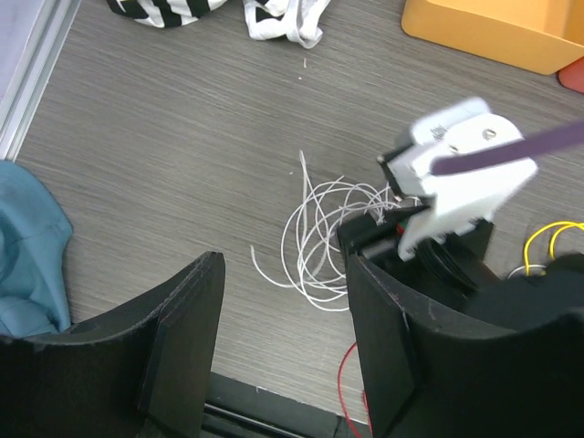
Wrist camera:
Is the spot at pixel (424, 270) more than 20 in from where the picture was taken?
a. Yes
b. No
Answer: b. No
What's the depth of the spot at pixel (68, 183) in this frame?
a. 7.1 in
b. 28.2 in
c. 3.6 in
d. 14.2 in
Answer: d. 14.2 in
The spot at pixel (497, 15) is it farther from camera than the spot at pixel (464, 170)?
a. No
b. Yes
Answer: b. Yes
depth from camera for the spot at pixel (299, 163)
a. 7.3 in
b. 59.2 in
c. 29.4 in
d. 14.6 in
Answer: d. 14.6 in
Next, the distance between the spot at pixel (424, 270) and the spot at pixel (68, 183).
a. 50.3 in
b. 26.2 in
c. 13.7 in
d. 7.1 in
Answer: c. 13.7 in
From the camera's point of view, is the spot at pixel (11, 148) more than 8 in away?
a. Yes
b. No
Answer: a. Yes
